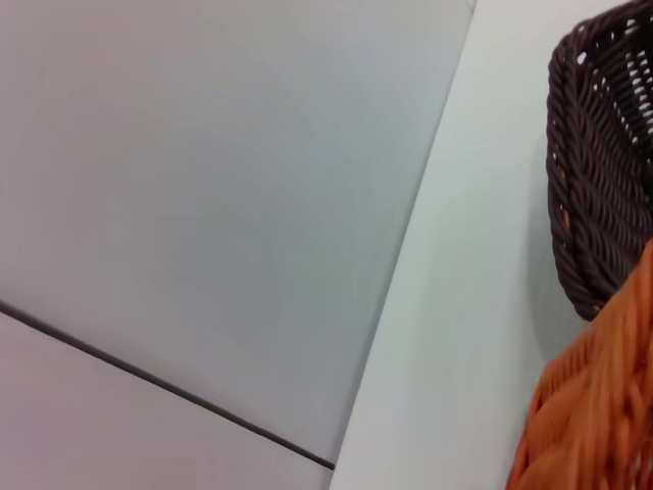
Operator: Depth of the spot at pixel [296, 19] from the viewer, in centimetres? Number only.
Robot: 38.3
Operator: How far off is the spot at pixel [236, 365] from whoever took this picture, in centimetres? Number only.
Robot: 33.7
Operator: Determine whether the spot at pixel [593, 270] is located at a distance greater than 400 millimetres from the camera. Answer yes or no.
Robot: No
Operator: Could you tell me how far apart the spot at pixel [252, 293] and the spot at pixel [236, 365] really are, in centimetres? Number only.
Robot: 4.0
